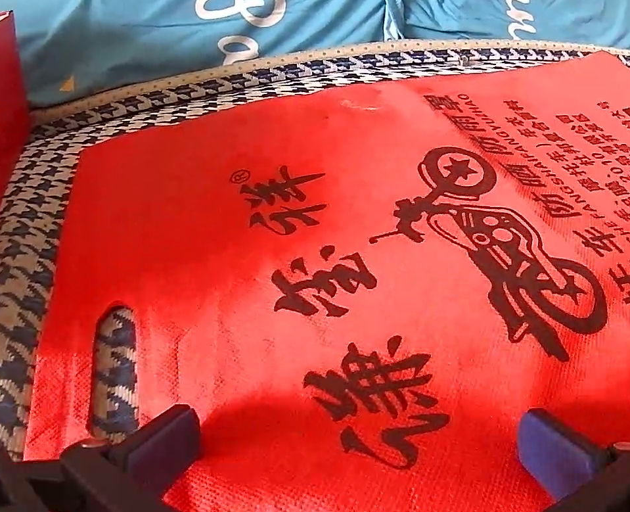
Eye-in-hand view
estimated depth of the shopping bag located at (353, 263) ... 8.5 in
estimated depth of the surface at (31, 421) ... 5.9 in
estimated depth of the surface at (86, 179) ... 11.1 in
estimated depth of the surface at (537, 45) ... 18.3 in
